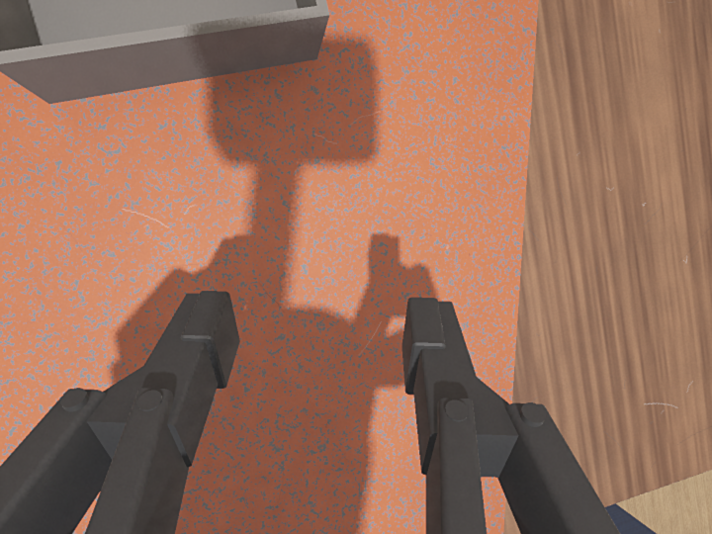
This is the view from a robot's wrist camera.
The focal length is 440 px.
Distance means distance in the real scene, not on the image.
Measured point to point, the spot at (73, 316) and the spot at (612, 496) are 27.8 centimeters apart.
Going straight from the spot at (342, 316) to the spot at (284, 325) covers 2.6 centimeters.
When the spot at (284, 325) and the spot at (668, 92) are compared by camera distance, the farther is the spot at (668, 92).
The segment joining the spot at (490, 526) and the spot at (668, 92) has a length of 24.2 centimeters.
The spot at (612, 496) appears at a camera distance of 23.6 centimeters.
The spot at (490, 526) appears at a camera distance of 22.1 centimeters.
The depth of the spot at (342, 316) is 20.0 centimeters.
